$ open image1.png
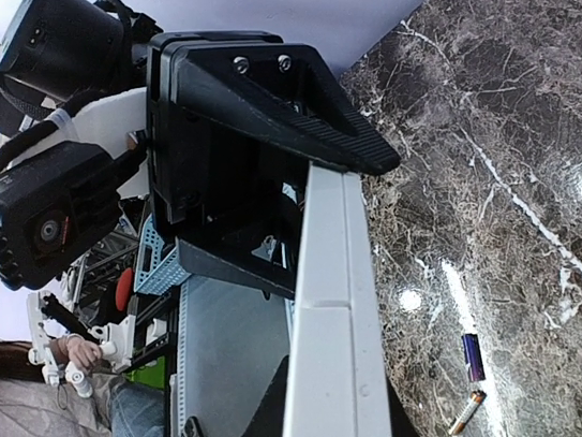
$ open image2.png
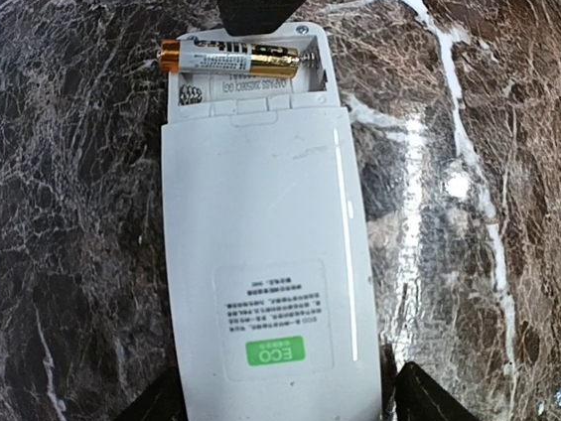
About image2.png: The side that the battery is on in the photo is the left.
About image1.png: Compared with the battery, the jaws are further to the left in the image.
